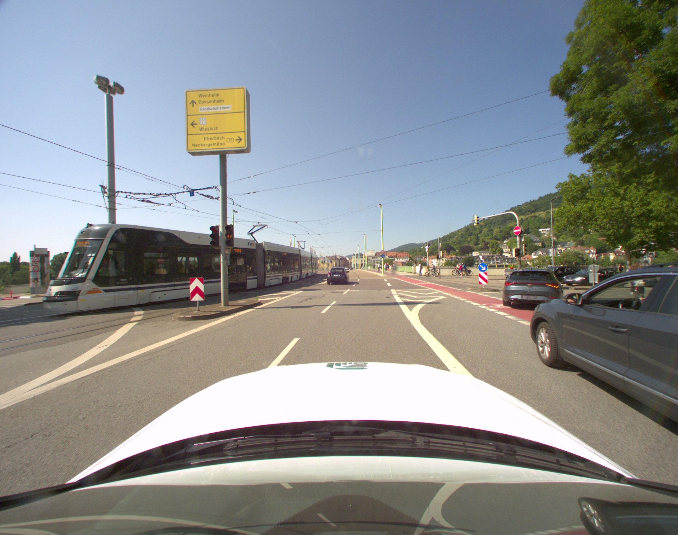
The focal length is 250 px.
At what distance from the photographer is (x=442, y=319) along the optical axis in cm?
717

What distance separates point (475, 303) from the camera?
10186 mm

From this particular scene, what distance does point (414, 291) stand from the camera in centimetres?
1508

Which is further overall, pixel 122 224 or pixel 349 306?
pixel 122 224

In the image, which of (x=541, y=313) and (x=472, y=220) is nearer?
(x=541, y=313)

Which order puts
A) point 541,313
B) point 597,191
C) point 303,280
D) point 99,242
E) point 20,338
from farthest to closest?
1. point 597,191
2. point 303,280
3. point 99,242
4. point 20,338
5. point 541,313

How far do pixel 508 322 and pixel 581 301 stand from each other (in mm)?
4070

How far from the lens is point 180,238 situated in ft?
42.2

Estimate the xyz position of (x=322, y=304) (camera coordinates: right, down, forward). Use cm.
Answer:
(-85, 154, 1013)

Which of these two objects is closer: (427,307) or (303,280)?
(427,307)

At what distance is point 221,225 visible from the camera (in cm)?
960

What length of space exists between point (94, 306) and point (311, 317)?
29.4 feet

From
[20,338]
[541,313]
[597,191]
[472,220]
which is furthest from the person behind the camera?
[597,191]

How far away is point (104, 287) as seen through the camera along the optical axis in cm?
1012

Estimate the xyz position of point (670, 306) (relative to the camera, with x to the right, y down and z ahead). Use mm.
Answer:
(2961, 365, 2302)

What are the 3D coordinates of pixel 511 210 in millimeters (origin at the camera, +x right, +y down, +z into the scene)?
(11619, -3751, 17529)

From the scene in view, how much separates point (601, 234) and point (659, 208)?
6.33 meters

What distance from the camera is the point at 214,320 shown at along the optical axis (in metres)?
7.48

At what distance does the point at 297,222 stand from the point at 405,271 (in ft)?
94.3

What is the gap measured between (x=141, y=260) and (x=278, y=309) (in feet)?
23.3

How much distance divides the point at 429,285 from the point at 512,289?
11058mm

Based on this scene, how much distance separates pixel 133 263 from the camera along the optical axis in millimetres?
11098

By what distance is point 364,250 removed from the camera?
75070mm
